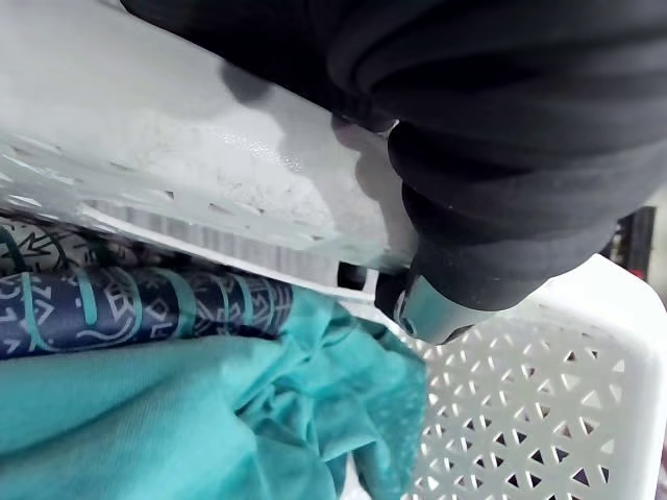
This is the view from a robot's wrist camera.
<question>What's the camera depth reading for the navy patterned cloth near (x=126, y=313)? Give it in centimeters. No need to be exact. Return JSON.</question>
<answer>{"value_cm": 9}</answer>
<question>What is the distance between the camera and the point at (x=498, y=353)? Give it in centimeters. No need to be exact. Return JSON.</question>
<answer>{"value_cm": 17}</answer>
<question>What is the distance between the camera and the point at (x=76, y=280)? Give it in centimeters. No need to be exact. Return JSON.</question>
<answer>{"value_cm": 9}</answer>
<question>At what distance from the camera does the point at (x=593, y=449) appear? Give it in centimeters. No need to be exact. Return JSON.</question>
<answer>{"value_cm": 13}</answer>
